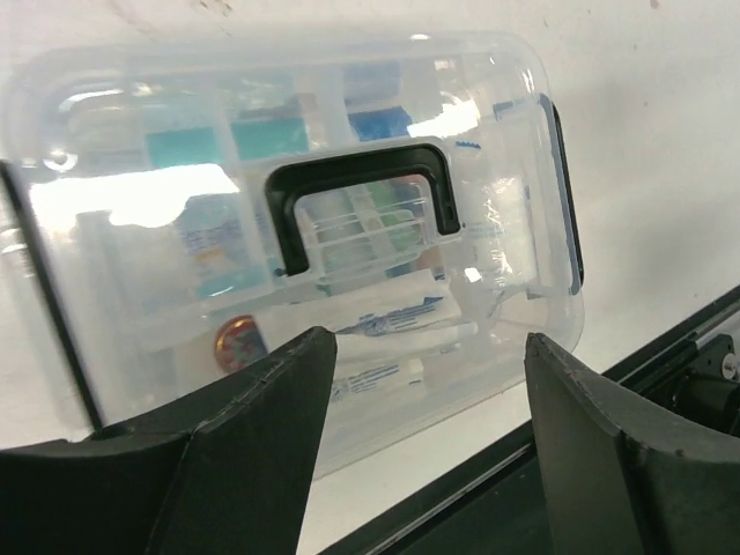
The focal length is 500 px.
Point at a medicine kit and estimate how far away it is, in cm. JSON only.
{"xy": [367, 174], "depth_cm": 20.1}
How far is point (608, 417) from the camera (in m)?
0.082
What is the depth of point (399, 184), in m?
0.209
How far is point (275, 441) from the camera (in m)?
0.101
